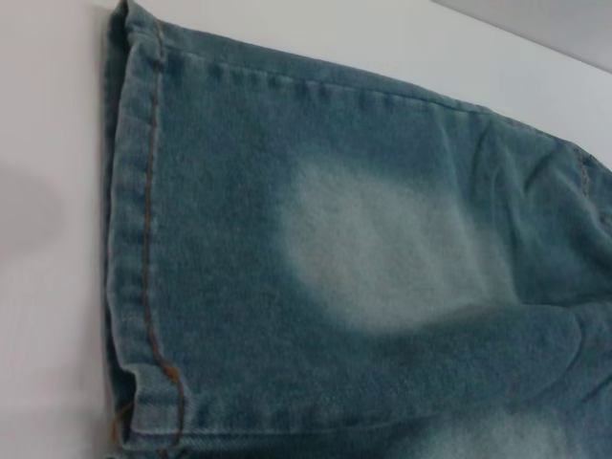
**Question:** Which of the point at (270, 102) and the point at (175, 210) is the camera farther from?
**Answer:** the point at (270, 102)

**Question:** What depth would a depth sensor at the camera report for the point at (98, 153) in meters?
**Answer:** roughly 0.229 m

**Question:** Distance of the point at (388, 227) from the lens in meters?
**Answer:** roughly 0.311 m

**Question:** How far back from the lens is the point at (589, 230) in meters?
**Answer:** roughly 0.432 m

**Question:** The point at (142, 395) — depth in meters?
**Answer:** roughly 0.181 m

